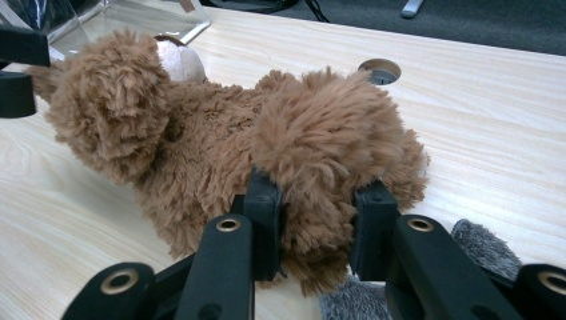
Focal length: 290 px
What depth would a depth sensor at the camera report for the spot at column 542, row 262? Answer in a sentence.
The picture puts the spot at column 542, row 262 at a depth of 0.207 meters.
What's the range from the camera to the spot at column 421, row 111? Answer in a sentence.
The spot at column 421, row 111 sits 0.301 meters from the camera.
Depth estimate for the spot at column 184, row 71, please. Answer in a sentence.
The spot at column 184, row 71 sits 0.248 meters from the camera.
